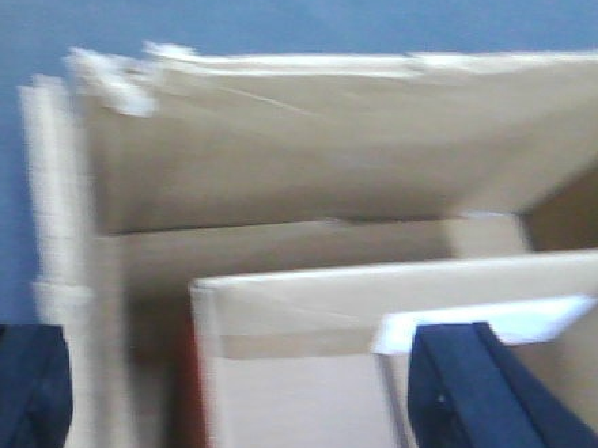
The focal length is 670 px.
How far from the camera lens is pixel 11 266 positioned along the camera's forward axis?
1.283 feet

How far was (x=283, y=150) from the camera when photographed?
0.334m

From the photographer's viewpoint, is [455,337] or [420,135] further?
[420,135]

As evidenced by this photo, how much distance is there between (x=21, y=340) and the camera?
97mm

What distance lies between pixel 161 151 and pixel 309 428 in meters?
0.179

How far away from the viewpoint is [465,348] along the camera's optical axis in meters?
0.100

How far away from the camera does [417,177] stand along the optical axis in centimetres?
40.5

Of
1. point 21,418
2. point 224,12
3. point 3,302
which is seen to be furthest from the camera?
point 224,12

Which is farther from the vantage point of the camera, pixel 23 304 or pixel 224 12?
pixel 224 12

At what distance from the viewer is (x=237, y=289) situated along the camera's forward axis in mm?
284

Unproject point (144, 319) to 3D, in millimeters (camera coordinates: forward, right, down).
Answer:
(396, -92, 57)

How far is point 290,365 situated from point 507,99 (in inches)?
7.47

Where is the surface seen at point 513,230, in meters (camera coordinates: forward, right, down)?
(0.494, 0.151, 0.004)

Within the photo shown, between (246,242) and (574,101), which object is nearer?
(574,101)

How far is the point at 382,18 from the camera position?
54.7 cm

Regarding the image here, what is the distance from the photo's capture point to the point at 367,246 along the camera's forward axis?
1.494ft

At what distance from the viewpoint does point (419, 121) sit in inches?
13.03

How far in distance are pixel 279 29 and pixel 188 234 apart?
19.5cm

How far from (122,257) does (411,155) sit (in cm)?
18.1

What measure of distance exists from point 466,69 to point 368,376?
0.640 ft

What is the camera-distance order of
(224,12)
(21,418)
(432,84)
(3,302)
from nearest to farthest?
1. (21,418)
2. (432,84)
3. (3,302)
4. (224,12)

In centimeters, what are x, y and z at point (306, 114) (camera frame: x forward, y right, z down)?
(30.1, 0.4, -5.0)
